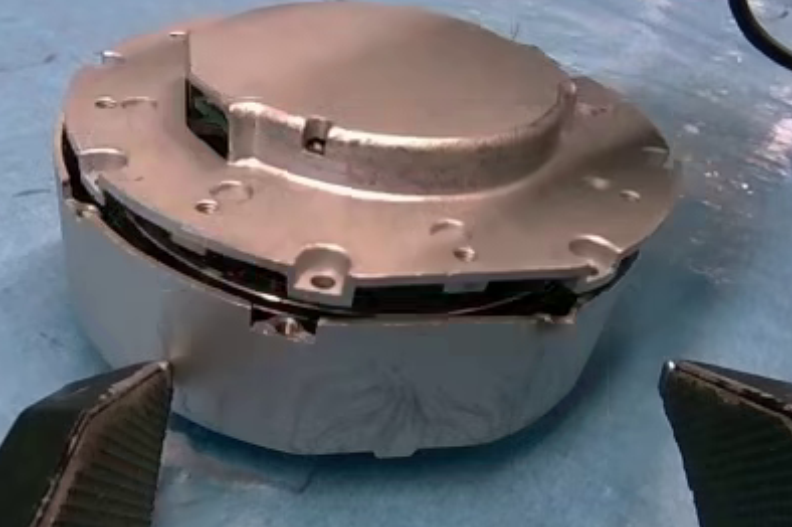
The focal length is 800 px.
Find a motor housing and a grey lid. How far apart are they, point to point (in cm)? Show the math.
Motor housing: pixel (330, 373), depth ≈ 10.0 cm
Grey lid: pixel (352, 113), depth ≈ 10.4 cm
Offset across the image ≈ 3.4 cm
Depth offset = 10.4 - 10.0 = 0.4 cm
Distance = √(offset across the image² + depth offset²) = √(3.4² + 0.4²) = 3.4 cm
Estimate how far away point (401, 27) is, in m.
0.137
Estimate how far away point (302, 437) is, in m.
0.108
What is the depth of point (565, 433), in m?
0.128
